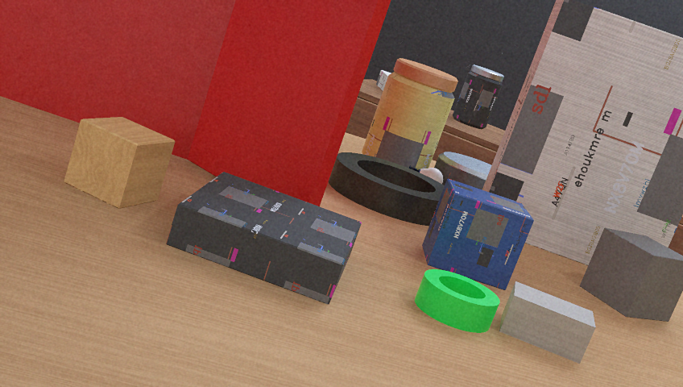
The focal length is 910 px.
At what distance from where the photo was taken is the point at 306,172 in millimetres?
650

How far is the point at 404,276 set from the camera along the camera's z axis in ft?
2.079

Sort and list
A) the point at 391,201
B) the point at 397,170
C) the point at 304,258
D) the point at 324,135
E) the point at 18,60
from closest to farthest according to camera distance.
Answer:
1. the point at 304,258
2. the point at 324,135
3. the point at 18,60
4. the point at 391,201
5. the point at 397,170

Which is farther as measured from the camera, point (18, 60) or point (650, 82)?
point (650, 82)

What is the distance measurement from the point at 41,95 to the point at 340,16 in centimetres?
26.1

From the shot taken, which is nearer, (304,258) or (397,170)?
(304,258)

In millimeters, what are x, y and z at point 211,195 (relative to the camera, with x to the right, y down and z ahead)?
(-81, 1, 567)

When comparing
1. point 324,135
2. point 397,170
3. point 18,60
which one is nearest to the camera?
point 324,135

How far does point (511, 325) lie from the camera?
0.586 meters

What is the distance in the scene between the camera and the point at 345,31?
0.631 metres

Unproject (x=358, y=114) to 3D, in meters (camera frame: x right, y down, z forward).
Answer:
(0.035, -0.168, 1.926)

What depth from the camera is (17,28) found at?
71.5cm

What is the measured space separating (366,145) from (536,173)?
20.2 cm

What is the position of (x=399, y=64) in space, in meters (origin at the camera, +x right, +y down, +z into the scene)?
(0.060, -0.134, 0.944)

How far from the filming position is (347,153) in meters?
0.851

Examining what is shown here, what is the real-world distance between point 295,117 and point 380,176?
0.223 meters

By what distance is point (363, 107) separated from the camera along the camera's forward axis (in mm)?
1920

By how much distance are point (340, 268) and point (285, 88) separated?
0.187 metres

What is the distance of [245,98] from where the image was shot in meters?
0.688

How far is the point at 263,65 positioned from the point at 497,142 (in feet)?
4.162

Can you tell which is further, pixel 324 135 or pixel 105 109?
pixel 105 109

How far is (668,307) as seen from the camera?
0.747 meters

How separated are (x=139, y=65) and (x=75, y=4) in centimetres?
6.8
